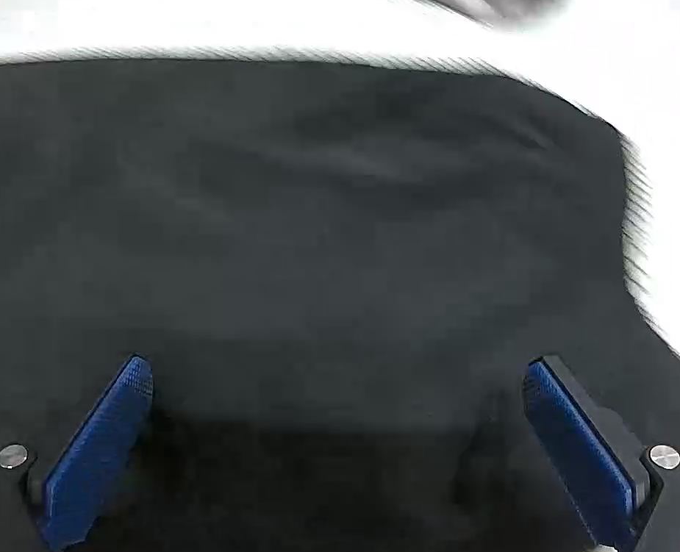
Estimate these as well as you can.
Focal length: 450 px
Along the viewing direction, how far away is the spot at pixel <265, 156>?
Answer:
~19 cm
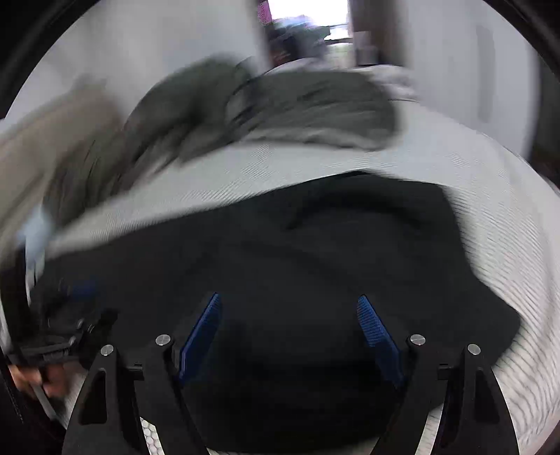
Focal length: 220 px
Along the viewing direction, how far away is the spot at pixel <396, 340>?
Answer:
~7 cm
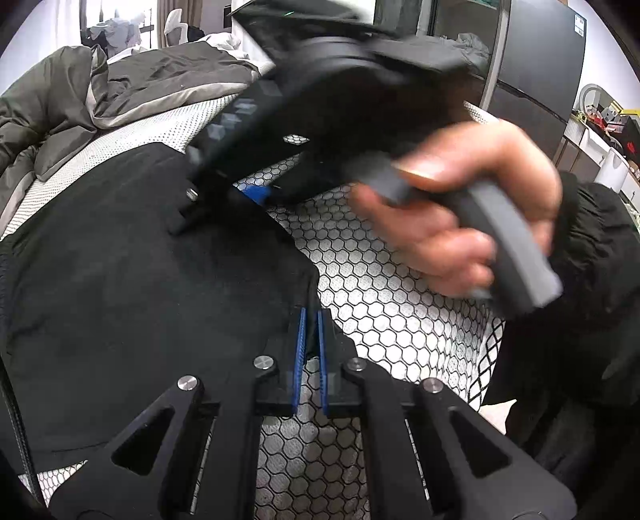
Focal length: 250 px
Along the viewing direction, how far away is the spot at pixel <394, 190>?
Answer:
~9 cm
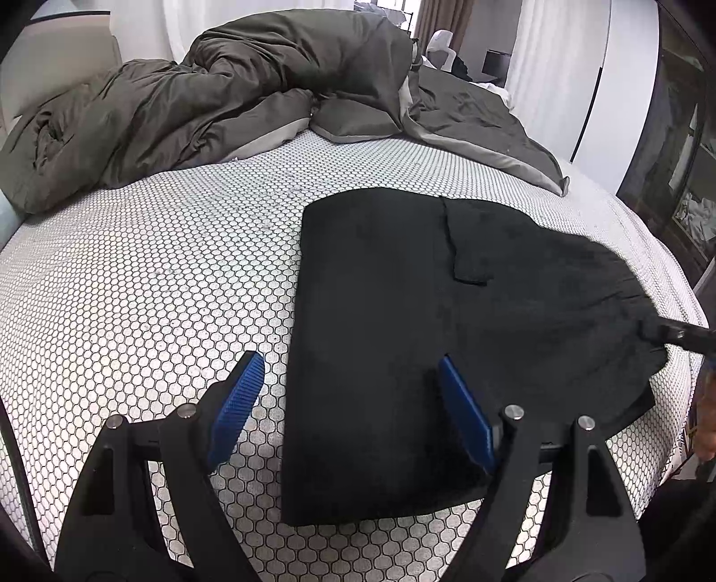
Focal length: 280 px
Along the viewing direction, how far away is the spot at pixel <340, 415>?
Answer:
~13 cm
